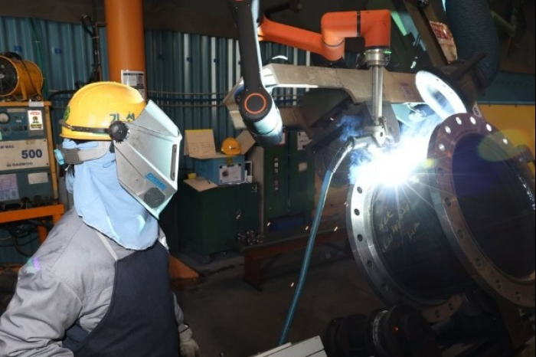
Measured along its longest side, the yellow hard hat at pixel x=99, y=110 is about 0.30 metres.
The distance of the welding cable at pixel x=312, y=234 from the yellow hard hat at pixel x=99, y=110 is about 0.88 metres.
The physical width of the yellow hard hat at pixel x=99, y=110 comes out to 0.21 metres.
